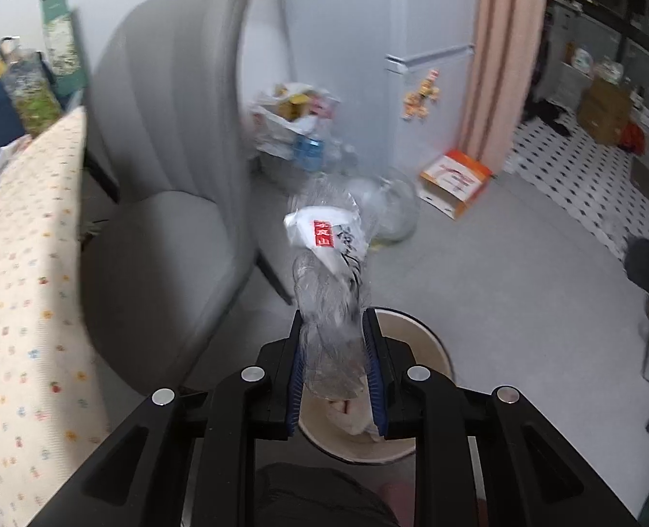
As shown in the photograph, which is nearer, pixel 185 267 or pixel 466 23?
pixel 185 267

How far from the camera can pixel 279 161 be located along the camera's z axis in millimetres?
1055

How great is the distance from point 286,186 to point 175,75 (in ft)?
2.415

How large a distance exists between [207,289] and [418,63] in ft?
2.564

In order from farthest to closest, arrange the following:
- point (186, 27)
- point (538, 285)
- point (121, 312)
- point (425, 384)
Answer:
point (538, 285) → point (121, 312) → point (186, 27) → point (425, 384)

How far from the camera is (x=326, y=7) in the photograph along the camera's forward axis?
0.651 m

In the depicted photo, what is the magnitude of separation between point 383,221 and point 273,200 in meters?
0.525

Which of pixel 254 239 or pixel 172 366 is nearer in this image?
pixel 172 366

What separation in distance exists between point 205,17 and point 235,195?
282mm

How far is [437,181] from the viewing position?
102.6cm

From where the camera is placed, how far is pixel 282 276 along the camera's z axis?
99.5 centimetres

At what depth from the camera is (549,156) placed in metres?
1.250

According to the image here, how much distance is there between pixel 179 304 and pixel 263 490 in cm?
33.7

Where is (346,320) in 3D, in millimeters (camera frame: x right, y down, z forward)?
(8, 21, 107)

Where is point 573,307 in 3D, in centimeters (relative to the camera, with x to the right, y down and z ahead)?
(90.7, 18.3, 79.8)

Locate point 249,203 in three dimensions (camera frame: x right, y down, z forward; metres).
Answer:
(-0.123, -0.096, 0.465)

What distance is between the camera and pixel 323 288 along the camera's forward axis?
0.349 feet

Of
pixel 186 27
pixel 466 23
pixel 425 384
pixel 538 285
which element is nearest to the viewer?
pixel 425 384

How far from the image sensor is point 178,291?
48.1 centimetres

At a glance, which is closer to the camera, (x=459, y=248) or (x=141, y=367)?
(x=141, y=367)

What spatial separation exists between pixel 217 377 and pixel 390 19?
110.8 centimetres

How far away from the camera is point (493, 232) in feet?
3.306

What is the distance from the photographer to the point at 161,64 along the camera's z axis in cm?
41.7
